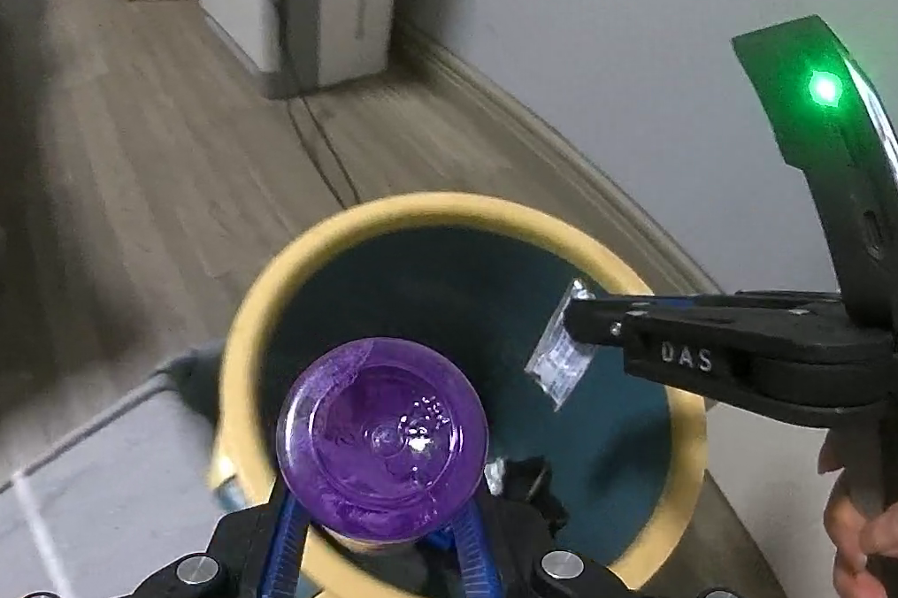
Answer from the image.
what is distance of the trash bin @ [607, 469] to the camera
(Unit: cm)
Approximately 34.5 cm.
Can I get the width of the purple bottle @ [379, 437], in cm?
Somewhere near 3.9 cm.
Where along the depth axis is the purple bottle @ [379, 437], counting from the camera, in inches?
Maybe 3.9 in.
